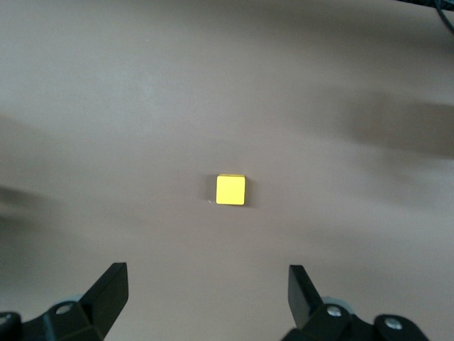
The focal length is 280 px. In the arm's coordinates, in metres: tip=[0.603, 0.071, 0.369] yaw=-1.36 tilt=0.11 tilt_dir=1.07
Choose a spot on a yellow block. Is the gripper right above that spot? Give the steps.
Yellow block: at (230, 187)
Going straight down, the gripper lands at: (236, 197)
Error right in the picture ≈ -0.010 m
Error up in the picture ≈ 0.016 m
Picture right, in the arm's axes = (cos(yaw), sin(yaw)) = (cos(-1.36), sin(-1.36)) = (0.209, -0.978)
Picture up, in the arm's axes = (-sin(yaw), cos(yaw)) = (0.978, 0.209)
Move = error right × picture right + error up × picture up = -0.010 × (0.209, -0.978) + 0.016 × (0.978, 0.209) = (0.014, 0.013) m
New position = tip + move = (0.603, 0.071) + (0.014, 0.013) = (0.617, 0.084) m
Length of the move = √(0.014² + 0.013²) = 0.019 m
Lined up (within 0.02 m)? 0.019 < 0.02, so yes
